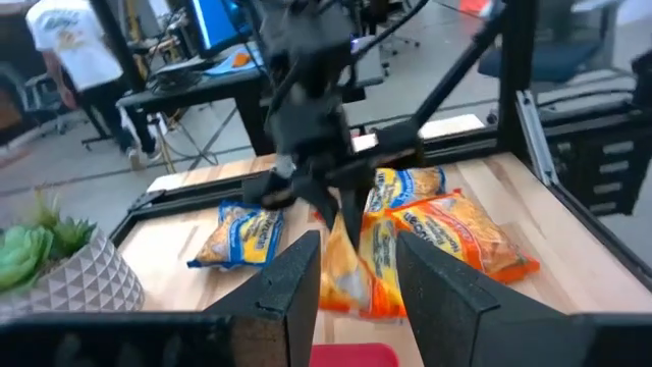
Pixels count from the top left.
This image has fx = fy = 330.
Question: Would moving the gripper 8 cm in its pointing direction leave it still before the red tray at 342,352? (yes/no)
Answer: yes

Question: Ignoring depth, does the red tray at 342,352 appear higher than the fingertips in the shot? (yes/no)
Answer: no

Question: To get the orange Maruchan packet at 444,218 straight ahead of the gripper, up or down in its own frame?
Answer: down

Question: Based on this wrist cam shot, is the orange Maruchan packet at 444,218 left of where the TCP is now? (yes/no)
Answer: no

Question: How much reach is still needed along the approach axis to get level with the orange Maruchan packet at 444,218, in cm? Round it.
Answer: 27 cm

